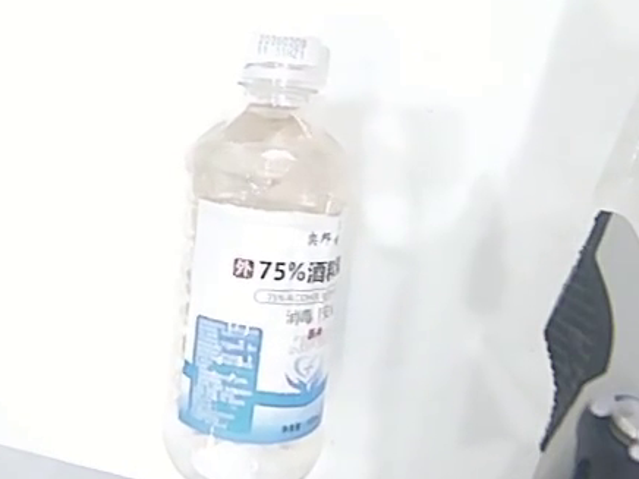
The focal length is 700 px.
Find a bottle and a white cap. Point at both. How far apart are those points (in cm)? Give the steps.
Bottle: at (268, 176), depth ~ 25.7 cm
White cap: at (282, 57), depth ~ 26.1 cm
Difference across the image ~ 4.4 cm
Depth difference = 26.1 - 25.7 = 0.4 cm
Straight-line distance = sqrt(difference across the image**2 + depth difference**2) = sqrt(4.4**2 + 0.4**2) = 4.4 cm
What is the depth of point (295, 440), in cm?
27.1
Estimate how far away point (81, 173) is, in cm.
32.0
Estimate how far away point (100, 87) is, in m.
0.312
